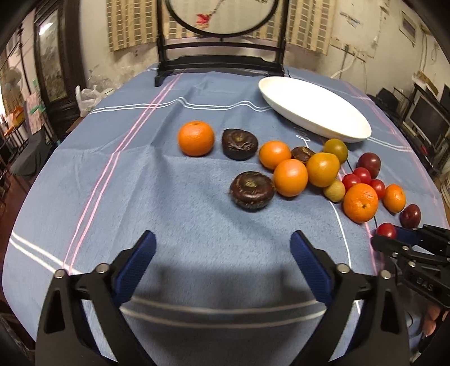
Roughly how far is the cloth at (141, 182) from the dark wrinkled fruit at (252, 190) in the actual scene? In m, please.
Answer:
0.116 m
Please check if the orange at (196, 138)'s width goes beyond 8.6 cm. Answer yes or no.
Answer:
no
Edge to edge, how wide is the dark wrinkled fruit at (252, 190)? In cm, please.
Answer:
4.0 cm
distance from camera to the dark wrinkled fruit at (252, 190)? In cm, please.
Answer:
15.8 cm
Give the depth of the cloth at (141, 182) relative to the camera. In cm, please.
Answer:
17.2 cm
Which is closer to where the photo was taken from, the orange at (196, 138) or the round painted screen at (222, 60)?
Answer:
the orange
